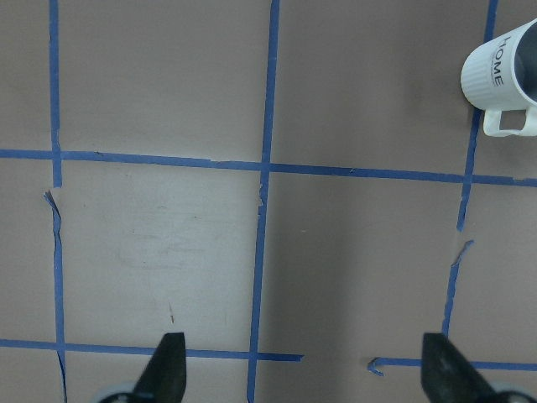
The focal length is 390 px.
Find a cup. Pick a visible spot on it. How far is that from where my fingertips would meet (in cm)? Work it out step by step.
Where the fingertips would meet: at (300, 342), depth ≈ 16.0 cm
Cup: at (498, 75), depth ≈ 36.9 cm
Ahead = object depth − fingertip depth = 36.9 − 16.0 = 20.9 cm
Right of the fingertips ≈ 20.5 cm
Down from the fingertips ≈ -17.8 cm
Straight-line distance = √(ahead² + right² + down²) = √(20.9² + 20.5² + (-17.8)²) = 34.3 cm
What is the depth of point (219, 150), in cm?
45.0
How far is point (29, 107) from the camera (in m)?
0.437
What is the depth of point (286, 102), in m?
0.443
